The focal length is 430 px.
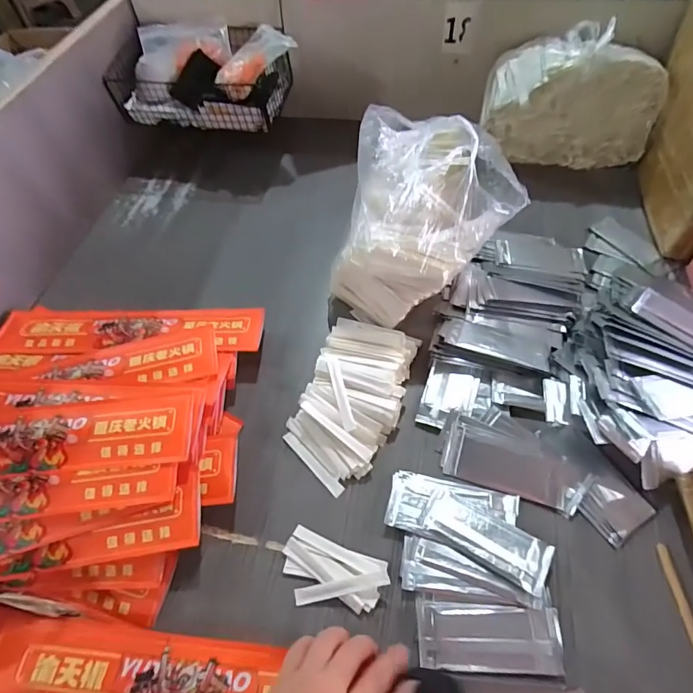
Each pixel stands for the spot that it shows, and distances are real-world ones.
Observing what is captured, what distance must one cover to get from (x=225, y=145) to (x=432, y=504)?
2.173 ft

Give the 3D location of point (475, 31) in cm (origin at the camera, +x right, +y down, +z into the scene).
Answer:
(20.0, -49.0, 67.4)

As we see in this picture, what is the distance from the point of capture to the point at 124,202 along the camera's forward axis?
73.9 cm

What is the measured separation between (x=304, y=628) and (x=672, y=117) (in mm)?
791

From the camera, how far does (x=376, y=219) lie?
47.7 centimetres

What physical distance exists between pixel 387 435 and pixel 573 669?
0.26 metres

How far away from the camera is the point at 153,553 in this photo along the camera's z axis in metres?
0.41

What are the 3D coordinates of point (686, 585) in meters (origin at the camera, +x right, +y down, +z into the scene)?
(0.314, 0.222, 0.401)

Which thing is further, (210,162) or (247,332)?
(210,162)

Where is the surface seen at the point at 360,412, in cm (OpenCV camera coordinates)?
(1.5, 7.4, 48.2)

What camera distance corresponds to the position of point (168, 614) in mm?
410

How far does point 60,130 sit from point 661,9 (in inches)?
34.79

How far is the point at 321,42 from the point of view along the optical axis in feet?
2.44

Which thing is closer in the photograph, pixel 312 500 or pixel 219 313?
pixel 312 500

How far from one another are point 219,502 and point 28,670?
198mm

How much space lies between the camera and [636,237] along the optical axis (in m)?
0.64

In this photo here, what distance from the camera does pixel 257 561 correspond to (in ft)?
1.42

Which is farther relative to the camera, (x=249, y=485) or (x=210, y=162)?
(x=210, y=162)

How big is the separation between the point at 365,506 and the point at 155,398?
0.818ft

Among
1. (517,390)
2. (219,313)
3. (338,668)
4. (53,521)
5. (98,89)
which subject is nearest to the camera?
(338,668)

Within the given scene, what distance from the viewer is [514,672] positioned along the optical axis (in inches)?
14.54

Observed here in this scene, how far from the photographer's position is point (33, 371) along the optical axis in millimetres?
510

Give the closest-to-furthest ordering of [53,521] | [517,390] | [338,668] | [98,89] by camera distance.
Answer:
[338,668] < [53,521] < [517,390] < [98,89]
